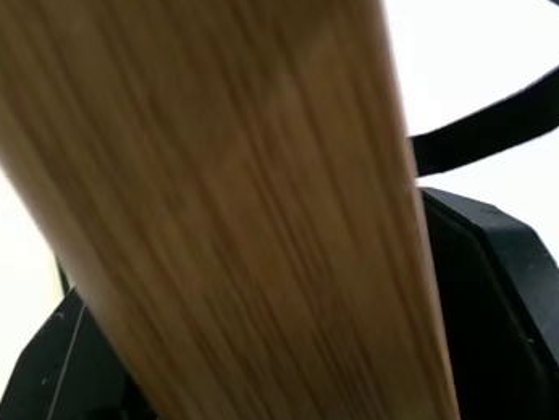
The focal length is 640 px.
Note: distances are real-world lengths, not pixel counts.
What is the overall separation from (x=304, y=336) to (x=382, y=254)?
1.0cm

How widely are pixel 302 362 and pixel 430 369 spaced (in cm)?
1.3

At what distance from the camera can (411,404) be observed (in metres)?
0.064

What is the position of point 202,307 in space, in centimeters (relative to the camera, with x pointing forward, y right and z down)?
(5.6, -0.7, 0.8)

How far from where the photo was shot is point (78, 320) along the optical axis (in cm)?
7.4

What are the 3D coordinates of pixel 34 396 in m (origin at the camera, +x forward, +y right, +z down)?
(0.066, -0.025, 0.019)

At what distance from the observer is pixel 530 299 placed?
0.065 metres

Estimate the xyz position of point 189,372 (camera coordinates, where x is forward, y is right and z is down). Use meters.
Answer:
(0.060, -0.008, 0.015)

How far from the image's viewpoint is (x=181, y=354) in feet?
0.193

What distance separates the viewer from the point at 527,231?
0.248 feet

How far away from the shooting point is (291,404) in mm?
62

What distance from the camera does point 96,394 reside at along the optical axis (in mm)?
64

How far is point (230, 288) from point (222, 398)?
1.3cm

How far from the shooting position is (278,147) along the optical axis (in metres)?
0.052

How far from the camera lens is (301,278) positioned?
5.6cm

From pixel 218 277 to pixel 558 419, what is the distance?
0.034 metres
